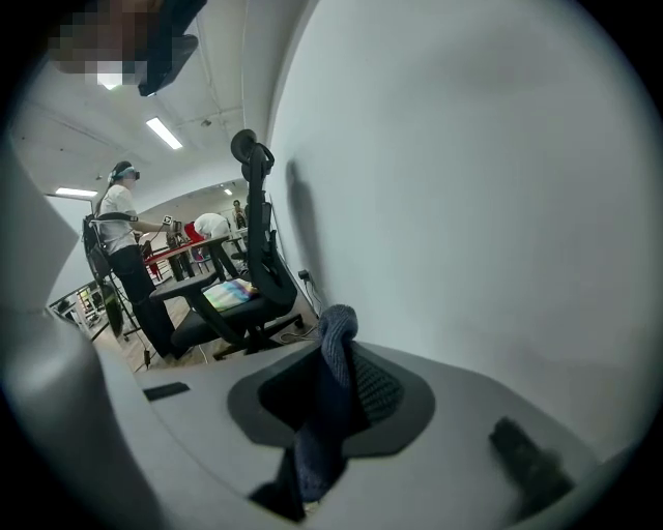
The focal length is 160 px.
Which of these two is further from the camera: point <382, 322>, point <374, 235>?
Point <382, 322>.
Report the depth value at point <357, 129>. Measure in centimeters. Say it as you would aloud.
Twenty-two centimetres.
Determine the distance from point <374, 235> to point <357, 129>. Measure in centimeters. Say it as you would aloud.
Nineteen centimetres.
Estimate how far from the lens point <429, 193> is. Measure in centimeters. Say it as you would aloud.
Sixteen centimetres.
